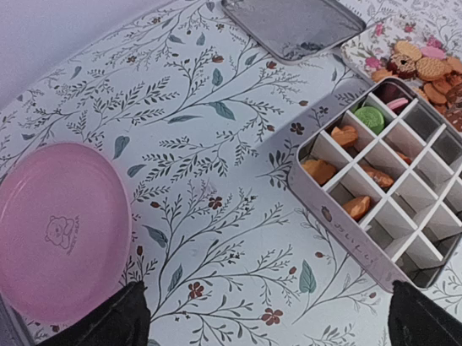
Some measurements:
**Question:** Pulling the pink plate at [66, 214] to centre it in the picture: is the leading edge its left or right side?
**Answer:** right

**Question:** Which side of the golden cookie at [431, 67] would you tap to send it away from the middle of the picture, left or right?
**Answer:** left

